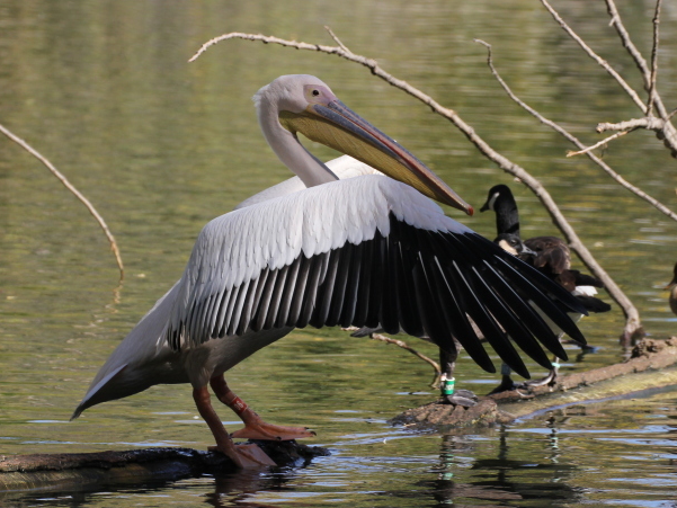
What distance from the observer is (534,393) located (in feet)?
37.7

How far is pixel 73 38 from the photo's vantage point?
34529mm

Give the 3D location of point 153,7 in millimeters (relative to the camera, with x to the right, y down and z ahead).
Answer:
(-2499, -3337, 40079)

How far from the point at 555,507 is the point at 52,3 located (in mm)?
31553

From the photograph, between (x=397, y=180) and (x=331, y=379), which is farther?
(x=331, y=379)

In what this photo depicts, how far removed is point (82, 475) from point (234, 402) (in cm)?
129

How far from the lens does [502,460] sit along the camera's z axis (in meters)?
10.4

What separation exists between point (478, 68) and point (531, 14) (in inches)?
405

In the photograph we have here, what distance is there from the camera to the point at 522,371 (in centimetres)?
751

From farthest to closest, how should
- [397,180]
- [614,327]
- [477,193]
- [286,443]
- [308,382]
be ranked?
[477,193] → [614,327] → [308,382] → [286,443] → [397,180]

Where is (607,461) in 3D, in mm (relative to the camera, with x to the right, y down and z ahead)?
(934, 719, 10291)

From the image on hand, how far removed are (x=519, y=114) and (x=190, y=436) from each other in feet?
56.9

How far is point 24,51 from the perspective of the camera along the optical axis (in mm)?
32659

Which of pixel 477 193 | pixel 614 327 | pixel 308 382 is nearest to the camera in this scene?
pixel 308 382

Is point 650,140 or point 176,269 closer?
point 176,269

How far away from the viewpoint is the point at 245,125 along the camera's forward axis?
25.6 m

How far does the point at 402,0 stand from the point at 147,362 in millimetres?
34753

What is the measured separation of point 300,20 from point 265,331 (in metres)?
28.1

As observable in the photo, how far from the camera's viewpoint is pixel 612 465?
33.4 ft

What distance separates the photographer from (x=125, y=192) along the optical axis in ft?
67.2

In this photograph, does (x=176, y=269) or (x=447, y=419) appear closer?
(x=447, y=419)

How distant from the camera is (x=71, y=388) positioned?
11857 millimetres

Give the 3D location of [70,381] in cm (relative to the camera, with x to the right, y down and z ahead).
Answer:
(-109, 52, 1208)
